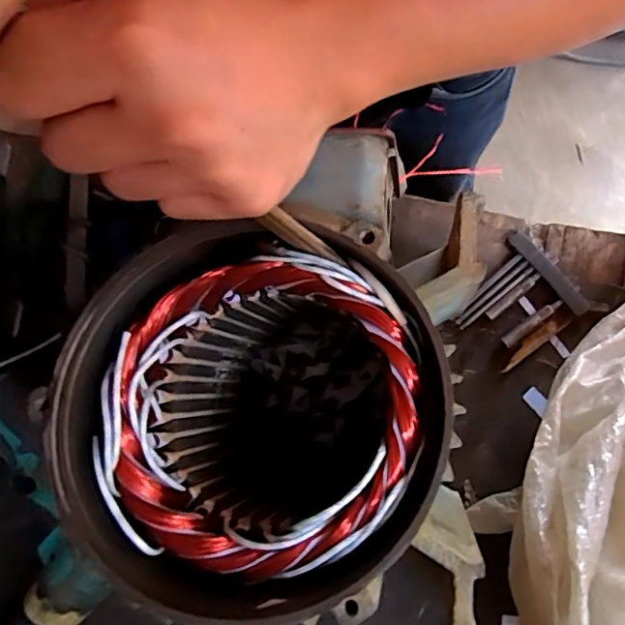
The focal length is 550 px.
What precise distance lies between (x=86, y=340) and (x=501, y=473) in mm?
301

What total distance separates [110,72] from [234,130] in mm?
37

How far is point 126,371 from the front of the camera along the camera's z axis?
11.71 inches

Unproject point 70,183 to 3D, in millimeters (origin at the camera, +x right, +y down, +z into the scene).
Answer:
(-192, -112, 513)

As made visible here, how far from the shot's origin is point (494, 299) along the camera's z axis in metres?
0.434

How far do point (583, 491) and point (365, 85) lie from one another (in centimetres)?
22.5

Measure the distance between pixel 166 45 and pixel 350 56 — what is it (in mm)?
73

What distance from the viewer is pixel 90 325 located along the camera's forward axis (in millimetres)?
293

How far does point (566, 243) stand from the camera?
420 millimetres

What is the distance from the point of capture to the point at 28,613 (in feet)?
1.454

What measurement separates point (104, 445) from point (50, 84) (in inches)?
6.91

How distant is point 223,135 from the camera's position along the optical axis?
18.4 cm

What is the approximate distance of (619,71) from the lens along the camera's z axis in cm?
116.3

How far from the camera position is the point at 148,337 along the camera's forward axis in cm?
30.1

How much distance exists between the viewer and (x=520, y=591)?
32.1 cm

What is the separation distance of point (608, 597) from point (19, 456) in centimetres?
39.3

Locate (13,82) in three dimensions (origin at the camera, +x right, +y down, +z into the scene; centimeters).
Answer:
(-8.2, -6.8, 17.8)

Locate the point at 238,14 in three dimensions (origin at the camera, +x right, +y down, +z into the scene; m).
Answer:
(-0.022, -0.098, 0.183)
